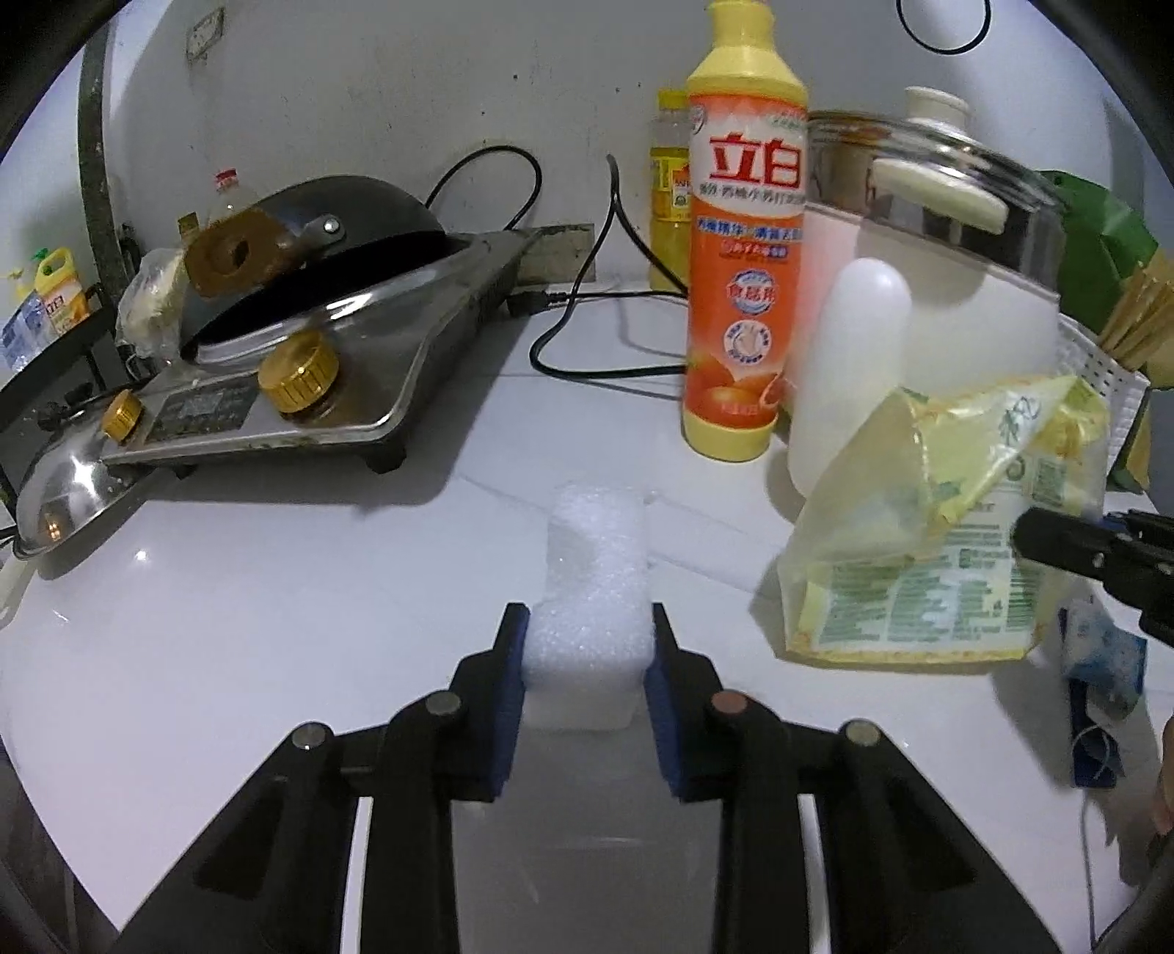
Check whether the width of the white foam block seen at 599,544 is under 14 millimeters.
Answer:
no
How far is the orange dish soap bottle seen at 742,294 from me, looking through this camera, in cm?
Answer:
About 17.1 centimeters from the camera.
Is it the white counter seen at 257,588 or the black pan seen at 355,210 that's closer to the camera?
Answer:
Should be the white counter.
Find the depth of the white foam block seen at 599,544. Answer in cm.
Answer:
Estimated at 12.2 centimeters.
